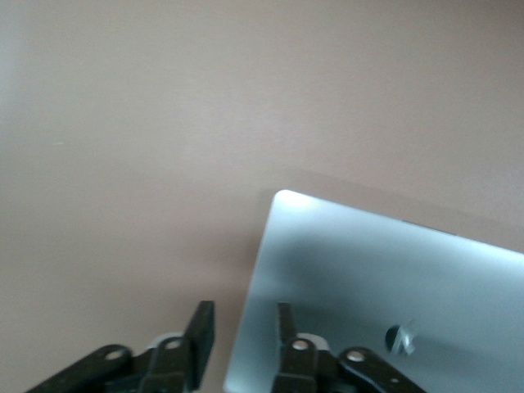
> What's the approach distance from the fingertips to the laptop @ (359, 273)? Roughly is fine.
14 centimetres
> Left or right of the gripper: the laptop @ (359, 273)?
right
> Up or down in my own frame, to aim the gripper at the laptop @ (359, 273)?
down
